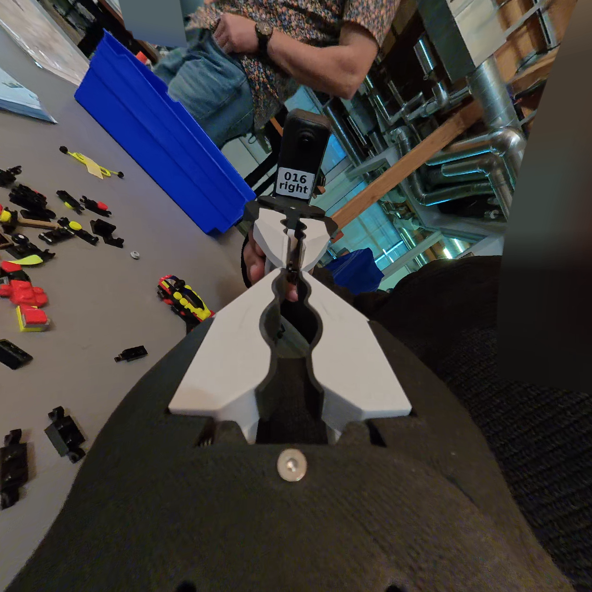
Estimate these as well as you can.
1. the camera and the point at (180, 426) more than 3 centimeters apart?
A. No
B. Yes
B.
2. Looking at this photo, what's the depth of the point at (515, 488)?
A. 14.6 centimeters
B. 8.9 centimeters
A.
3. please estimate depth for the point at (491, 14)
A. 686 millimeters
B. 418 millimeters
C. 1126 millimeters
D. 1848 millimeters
D.
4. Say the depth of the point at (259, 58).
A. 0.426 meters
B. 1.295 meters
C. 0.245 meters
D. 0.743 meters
D.
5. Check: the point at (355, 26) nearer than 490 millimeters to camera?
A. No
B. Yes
A.
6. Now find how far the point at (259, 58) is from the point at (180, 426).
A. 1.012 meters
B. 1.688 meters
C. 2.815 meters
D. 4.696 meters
A.
